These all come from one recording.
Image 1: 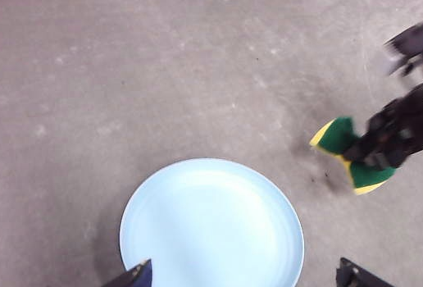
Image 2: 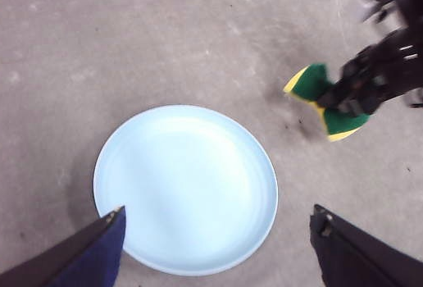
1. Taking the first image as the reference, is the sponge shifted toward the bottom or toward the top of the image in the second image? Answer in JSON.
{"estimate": "toward the top"}
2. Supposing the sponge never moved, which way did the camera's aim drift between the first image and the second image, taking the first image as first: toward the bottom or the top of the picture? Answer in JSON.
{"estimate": "the bottom"}
